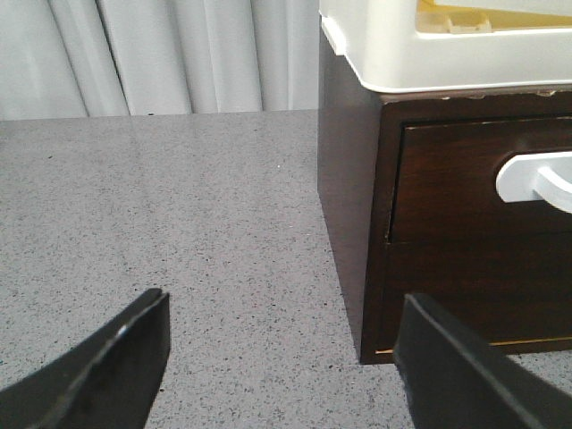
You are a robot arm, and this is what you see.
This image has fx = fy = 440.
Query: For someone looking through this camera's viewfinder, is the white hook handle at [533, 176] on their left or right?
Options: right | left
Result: right
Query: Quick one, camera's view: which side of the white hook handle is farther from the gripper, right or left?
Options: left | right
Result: right
